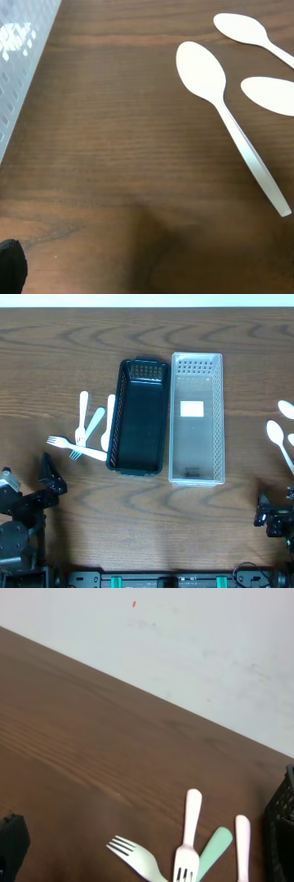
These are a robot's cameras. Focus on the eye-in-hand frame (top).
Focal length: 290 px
<question>What's the horizontal offset of the spoons at (229,124) from the tool tip in this view? [millimeters]</question>
<answer>59 mm right.</answer>
<question>How far forward must the end effector still travel before its fingertips draw even with the spoons at (229,124)? [millimeters]</question>
<answer>148 mm.</answer>
